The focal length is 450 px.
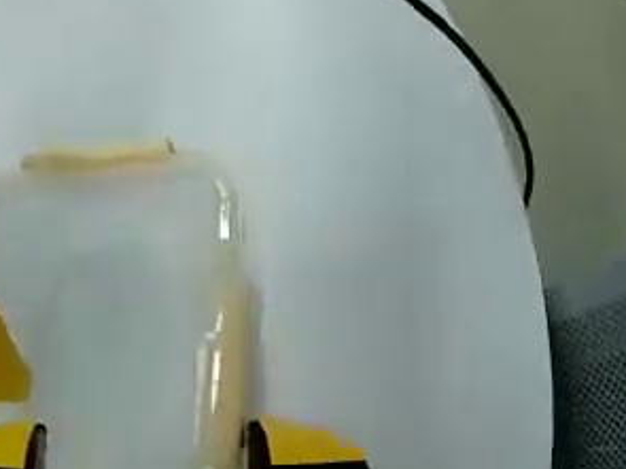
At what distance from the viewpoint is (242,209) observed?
219 mm

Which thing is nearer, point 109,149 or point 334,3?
point 109,149

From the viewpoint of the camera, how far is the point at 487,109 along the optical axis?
9.59 inches

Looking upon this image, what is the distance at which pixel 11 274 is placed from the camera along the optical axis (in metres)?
0.20

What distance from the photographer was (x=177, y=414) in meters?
0.18

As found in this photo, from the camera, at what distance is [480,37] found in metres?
1.33

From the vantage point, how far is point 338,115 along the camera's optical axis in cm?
24.2

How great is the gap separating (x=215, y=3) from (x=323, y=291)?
218 millimetres

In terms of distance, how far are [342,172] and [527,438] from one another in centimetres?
15.8

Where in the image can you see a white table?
(200, 20)

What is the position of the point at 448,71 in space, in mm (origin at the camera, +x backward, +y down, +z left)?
(-255, -95, -88)

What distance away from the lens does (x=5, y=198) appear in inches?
8.83

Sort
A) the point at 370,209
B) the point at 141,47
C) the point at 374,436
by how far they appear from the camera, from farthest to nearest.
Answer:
1. the point at 141,47
2. the point at 370,209
3. the point at 374,436

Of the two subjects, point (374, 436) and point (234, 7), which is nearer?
point (374, 436)

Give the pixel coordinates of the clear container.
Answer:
[111, 383]

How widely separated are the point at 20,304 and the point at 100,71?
16.4cm

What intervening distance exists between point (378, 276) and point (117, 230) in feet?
0.43

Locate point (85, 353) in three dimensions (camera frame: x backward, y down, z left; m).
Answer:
(-0.189, 0.058, 0.105)

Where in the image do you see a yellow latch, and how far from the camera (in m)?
(98, 158), 0.231 m

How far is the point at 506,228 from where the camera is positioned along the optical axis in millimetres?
213
